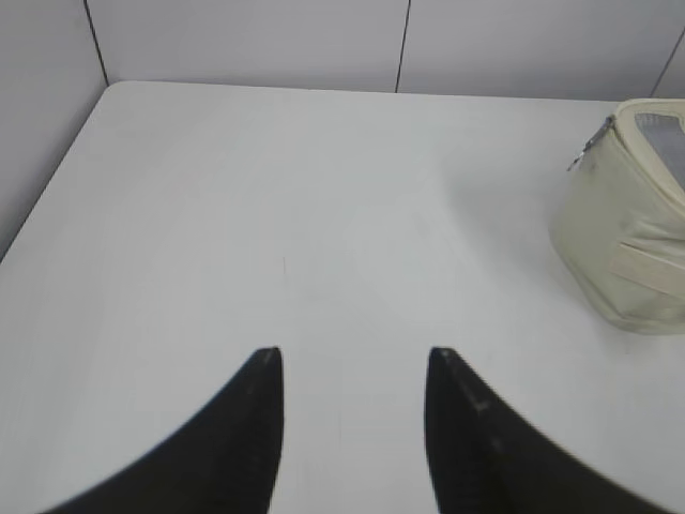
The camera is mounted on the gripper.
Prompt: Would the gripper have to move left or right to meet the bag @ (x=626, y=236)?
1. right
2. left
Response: 1. right

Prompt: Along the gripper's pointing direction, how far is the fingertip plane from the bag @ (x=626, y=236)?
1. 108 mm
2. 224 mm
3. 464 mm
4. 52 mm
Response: 2. 224 mm

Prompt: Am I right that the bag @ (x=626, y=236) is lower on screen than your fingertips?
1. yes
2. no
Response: 2. no

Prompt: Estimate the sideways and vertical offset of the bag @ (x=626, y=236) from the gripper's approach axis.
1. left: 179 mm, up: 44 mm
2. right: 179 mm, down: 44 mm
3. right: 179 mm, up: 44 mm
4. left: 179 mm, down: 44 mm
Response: 2. right: 179 mm, down: 44 mm

